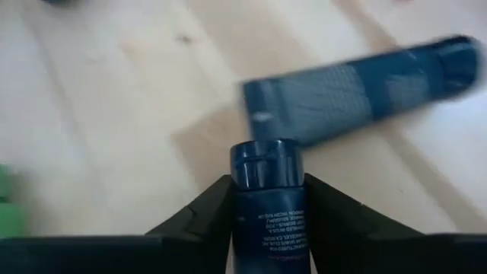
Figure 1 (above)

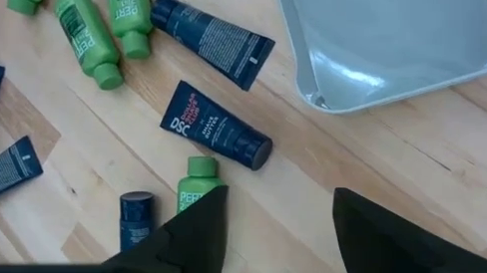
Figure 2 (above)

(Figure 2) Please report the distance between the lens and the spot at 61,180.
13.2 inches.
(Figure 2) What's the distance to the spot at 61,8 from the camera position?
12.3 inches.
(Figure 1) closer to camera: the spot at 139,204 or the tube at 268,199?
The tube at 268,199.
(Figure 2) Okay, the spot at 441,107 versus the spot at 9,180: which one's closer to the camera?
The spot at 441,107.
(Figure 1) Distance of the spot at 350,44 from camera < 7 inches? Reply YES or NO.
YES.
